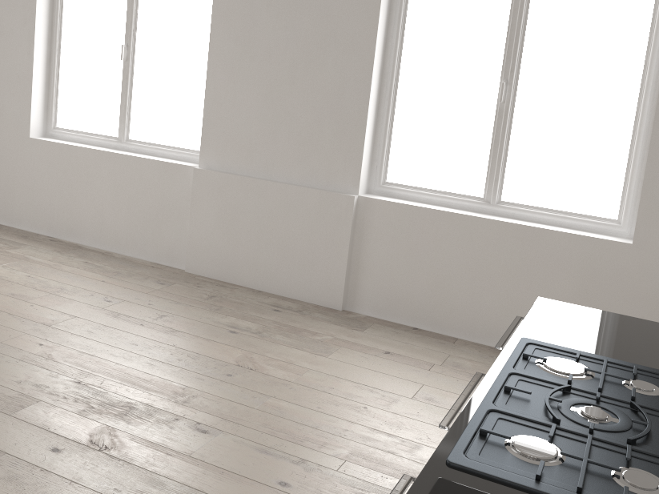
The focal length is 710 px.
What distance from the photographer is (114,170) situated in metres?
5.79

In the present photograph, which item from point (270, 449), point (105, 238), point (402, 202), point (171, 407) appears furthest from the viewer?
point (105, 238)

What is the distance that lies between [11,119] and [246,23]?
2520 millimetres

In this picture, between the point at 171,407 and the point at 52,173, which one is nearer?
the point at 171,407

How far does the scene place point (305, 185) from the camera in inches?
200

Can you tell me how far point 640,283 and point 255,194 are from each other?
8.69ft

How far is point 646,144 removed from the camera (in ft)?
14.0

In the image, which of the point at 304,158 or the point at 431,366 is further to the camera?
the point at 304,158

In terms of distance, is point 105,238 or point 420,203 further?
point 105,238

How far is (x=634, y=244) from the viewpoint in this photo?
13.9ft

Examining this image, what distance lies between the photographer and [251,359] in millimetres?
4031

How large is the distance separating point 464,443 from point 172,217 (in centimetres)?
451

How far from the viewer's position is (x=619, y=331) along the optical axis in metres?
2.28

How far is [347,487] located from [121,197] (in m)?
3.69

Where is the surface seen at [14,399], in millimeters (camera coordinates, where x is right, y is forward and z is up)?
(-1425, 3270, -687)

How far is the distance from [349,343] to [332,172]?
1.24 metres

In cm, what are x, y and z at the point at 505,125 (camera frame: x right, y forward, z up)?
(115, 458, 80)

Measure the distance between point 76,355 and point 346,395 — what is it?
4.75 ft

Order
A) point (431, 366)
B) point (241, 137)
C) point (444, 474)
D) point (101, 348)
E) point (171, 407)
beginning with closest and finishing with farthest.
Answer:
point (444, 474) → point (171, 407) → point (101, 348) → point (431, 366) → point (241, 137)

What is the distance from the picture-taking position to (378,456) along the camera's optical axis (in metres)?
3.14

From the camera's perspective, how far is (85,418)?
3.18 m

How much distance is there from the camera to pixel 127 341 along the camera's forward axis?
13.4 feet

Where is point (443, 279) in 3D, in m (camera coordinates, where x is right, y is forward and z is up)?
(0.76, 4.77, -0.22)
